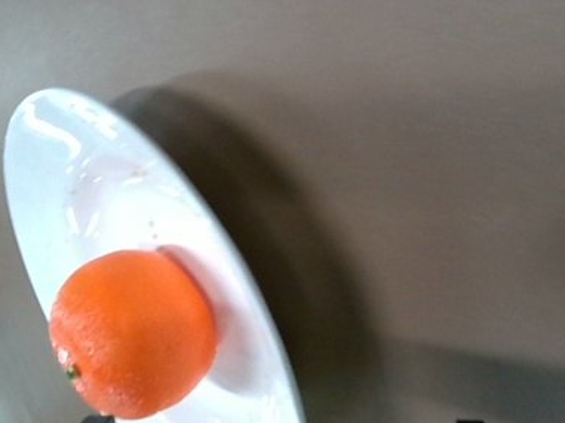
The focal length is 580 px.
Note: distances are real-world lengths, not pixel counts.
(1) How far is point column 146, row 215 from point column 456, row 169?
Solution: 163mm
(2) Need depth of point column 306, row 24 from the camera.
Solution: 167mm
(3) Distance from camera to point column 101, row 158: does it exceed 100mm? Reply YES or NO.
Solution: YES
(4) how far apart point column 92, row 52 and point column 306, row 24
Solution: 133mm
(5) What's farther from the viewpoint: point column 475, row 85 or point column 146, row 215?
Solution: point column 146, row 215
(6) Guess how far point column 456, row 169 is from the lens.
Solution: 147mm
